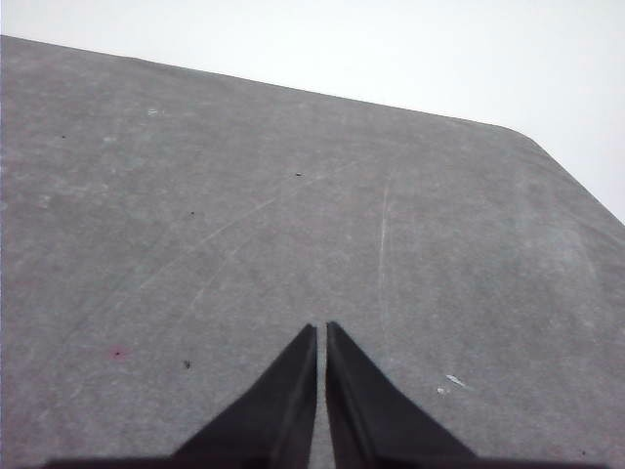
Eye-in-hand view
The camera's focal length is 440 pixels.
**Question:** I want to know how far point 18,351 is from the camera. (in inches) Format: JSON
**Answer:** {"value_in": 9.0}

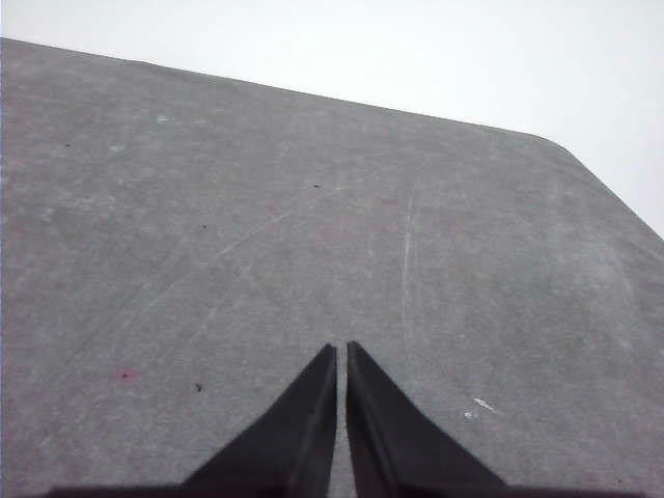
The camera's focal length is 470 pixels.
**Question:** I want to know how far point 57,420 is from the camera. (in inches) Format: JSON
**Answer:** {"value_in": 8.4}

